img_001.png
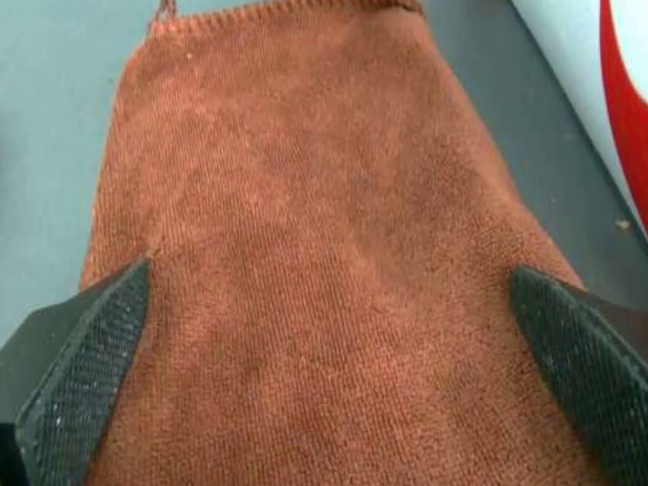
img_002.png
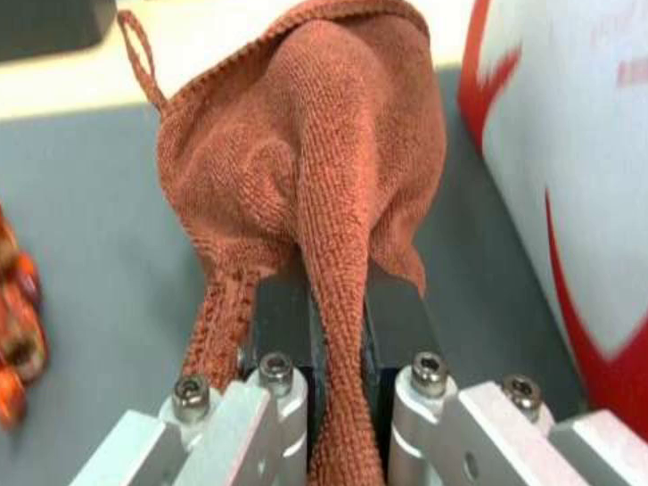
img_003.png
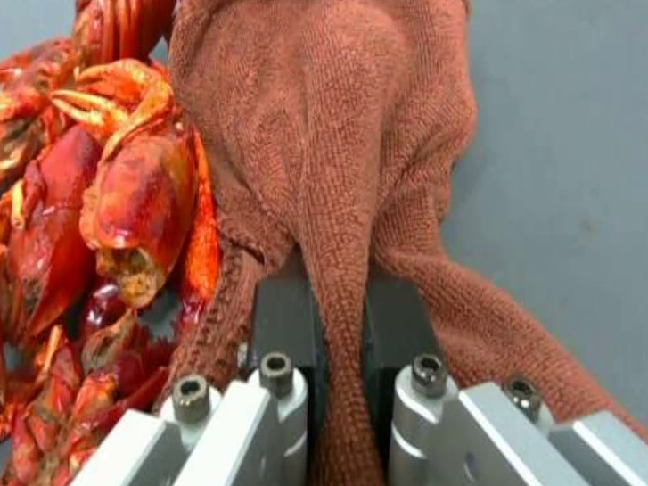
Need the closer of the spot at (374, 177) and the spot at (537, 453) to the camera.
the spot at (537, 453)
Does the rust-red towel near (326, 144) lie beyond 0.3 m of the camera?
no
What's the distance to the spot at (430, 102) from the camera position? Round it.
approx. 0.15 m
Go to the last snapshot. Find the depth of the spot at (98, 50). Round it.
approx. 0.16 m
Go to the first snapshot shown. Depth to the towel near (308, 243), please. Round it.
approx. 0.12 m
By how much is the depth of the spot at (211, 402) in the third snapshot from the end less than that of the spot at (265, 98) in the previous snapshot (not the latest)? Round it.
0.05 m
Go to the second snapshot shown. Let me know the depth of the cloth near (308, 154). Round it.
approx. 0.13 m
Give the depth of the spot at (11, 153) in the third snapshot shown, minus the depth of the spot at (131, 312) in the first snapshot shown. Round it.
0.04 m
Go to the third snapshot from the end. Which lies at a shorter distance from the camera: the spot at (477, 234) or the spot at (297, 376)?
the spot at (297, 376)
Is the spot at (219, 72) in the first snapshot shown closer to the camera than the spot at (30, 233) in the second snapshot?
yes
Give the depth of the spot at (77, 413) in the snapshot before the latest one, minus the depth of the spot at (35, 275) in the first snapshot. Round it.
0.06 m
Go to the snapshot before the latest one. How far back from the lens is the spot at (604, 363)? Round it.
approx. 0.16 m
